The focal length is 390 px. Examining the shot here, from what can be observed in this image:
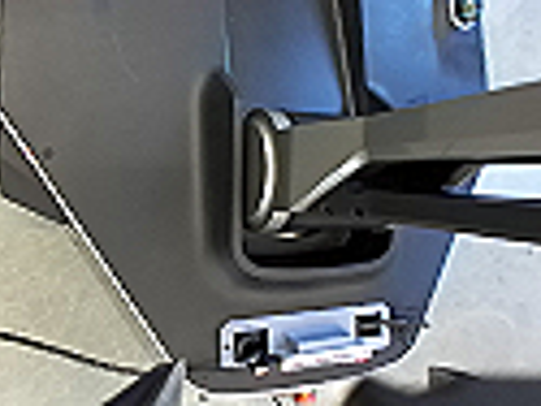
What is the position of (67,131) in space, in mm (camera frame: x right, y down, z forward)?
(-194, -68, 359)

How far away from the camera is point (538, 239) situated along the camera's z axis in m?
0.213

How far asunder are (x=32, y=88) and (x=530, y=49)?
1246 millimetres

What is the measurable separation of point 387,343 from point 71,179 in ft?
1.367

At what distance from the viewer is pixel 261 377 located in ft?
1.375

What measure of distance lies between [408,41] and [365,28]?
73mm

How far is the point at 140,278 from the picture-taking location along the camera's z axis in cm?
37.4

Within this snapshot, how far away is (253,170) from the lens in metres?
0.374

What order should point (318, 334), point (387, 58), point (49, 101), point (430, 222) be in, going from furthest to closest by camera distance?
point (387, 58), point (318, 334), point (49, 101), point (430, 222)

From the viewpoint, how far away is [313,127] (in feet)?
1.069

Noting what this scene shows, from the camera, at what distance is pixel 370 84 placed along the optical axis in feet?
1.728

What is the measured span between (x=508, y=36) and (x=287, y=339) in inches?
41.90

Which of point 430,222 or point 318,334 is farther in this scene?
point 318,334

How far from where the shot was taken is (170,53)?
1.326 feet

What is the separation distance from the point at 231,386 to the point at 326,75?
1.316 ft

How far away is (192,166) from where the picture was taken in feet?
1.315

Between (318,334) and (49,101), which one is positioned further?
(318,334)

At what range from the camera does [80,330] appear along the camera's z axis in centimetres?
65.9

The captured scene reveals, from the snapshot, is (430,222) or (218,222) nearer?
(430,222)

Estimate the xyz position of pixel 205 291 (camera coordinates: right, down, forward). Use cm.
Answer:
(-6.7, 9.1, 39.9)

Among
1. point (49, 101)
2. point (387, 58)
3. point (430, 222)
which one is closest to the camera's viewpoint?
point (430, 222)

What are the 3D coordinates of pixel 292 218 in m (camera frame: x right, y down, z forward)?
(0.020, 0.014, 0.373)
